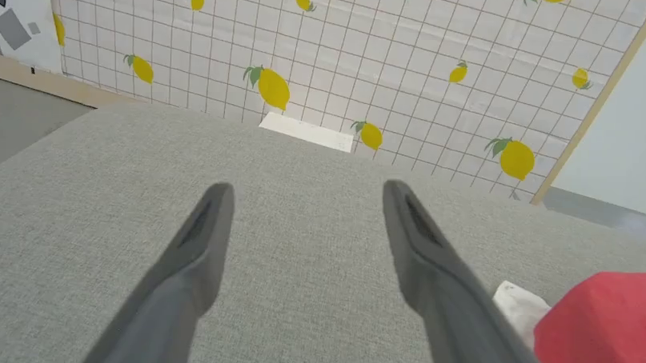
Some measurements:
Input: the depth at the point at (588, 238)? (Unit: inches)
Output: I'd estimate 16.3 in.
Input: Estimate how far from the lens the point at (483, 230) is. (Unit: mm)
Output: Around 369 mm.
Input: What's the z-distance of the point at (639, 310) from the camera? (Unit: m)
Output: Roughly 0.229 m.
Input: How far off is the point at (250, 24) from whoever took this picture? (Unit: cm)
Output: It's roughly 85.5 cm from the lens.
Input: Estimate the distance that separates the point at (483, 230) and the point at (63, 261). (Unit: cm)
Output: The distance is about 33.7 cm.
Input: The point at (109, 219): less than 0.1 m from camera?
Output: no
